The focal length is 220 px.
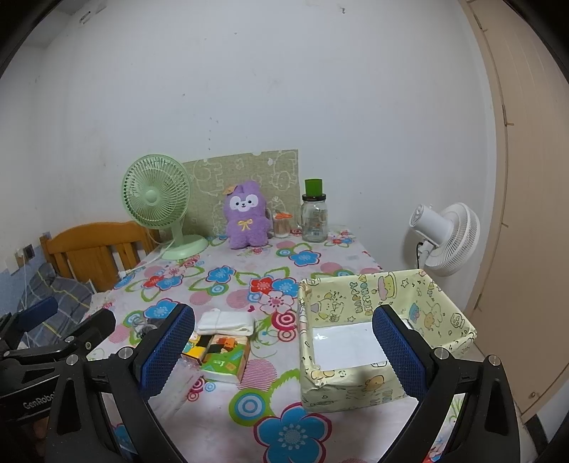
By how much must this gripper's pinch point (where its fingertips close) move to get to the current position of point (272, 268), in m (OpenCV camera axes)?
(-0.025, 0.023, 0.403)

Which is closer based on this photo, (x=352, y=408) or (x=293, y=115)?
(x=352, y=408)

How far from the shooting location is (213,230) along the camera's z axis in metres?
0.789

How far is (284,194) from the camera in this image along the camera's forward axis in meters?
0.751

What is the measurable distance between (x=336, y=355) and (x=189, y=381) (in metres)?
0.206

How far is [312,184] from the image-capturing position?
61.0 cm

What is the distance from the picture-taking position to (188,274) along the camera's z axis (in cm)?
53.3

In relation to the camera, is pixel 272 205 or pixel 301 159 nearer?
pixel 301 159

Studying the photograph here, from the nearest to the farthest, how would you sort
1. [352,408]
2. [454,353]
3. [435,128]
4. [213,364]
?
[454,353], [352,408], [213,364], [435,128]

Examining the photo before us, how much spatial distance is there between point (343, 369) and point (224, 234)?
27.70 inches

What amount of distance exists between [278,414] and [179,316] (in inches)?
8.02

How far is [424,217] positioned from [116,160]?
1.175 metres

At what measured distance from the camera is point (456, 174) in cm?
71.5

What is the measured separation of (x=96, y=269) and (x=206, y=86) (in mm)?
952

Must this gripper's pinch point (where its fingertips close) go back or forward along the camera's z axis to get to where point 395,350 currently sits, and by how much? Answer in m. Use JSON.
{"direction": "back", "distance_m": 0.050}

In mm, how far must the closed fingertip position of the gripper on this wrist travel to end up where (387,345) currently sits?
65

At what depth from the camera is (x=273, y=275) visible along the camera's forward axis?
0.504 meters

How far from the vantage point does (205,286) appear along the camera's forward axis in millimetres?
477

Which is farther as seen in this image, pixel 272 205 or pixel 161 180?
pixel 272 205

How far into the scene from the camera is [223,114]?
63.1 cm

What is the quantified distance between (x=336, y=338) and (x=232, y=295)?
0.235 meters

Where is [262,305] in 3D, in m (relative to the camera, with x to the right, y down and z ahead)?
(-0.037, 0.116, 0.403)

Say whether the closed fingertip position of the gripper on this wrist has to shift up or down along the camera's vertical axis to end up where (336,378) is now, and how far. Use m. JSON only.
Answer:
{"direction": "down", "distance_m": 0.074}

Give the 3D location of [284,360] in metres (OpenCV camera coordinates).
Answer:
(0.003, 0.165, 0.280)

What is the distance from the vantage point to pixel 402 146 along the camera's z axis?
0.683 meters

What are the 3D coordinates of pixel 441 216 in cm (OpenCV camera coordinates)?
(60.6, -10.7, 67.0)

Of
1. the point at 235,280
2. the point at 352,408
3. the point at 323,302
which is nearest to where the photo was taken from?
the point at 352,408
